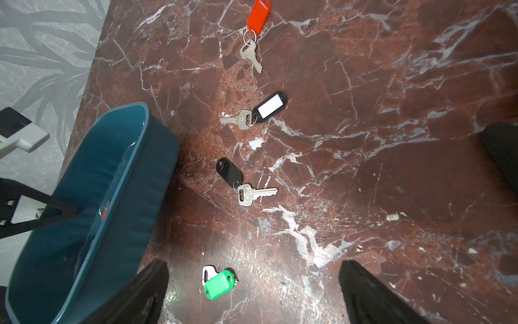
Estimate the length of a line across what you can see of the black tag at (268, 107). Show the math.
Physical span ~ 4.7 cm
Edges: (253, 118), (285, 95)
Apparent span = sqrt((285 - 253)**2 + (118 - 95)**2) = 39 px
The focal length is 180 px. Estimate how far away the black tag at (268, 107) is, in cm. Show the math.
Depth = focal length * physical span / apparent span = 180 * 4.7 / 39 = 21.7 cm
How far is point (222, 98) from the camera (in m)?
0.269
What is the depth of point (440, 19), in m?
0.166
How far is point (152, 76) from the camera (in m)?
0.355
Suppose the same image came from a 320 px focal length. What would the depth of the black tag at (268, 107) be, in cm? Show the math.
Depth = focal length * physical span / apparent span = 320 * 4.7 / 39 = 38.6 cm
